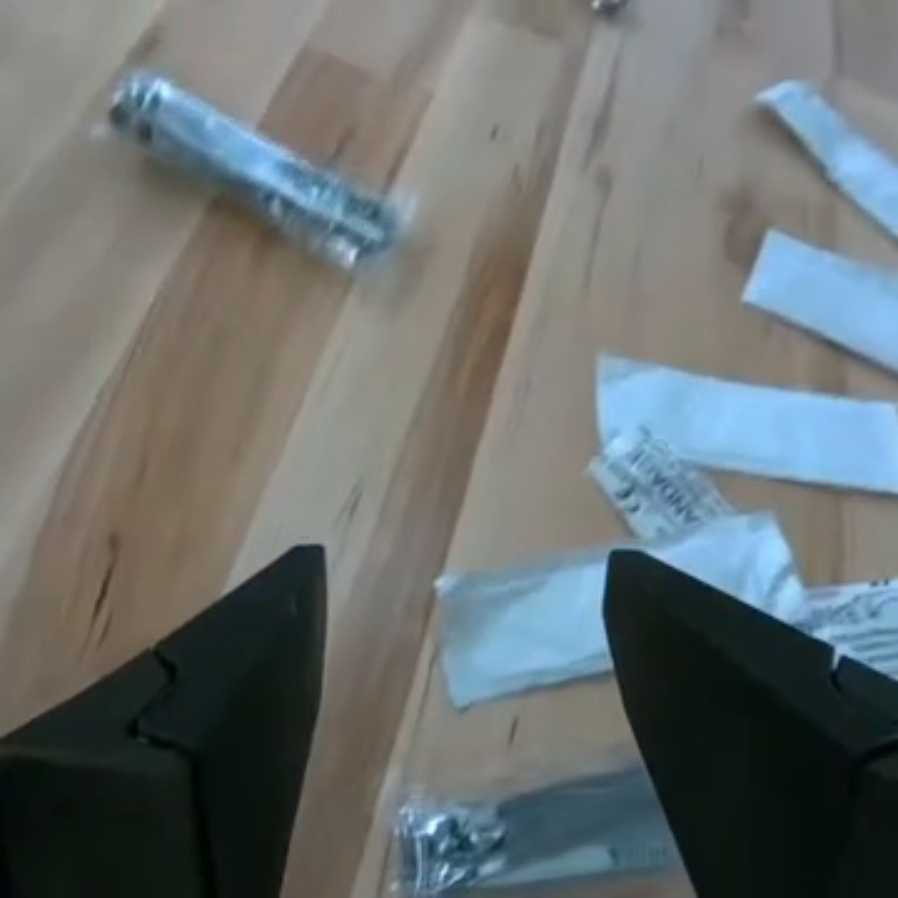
Measure how far the sachet near (540, 622) is from the gripper's fingertips. Answer: 7.5 centimeters away.
Given the gripper's current pointing direction, how far ahead of the fingertips is the silvery wrapped tube near (250, 170)? Answer: The silvery wrapped tube near (250, 170): 12.7 centimeters.
Is the gripper more to the left than the silvery wrapped tube near (250, 170) is? Reply YES or NO. Answer: NO
Along the gripper frame's vertical axis, how far is the silvery wrapped tube near (250, 170) from where the gripper points? Answer: 5.3 centimeters up relative to the gripper axis.
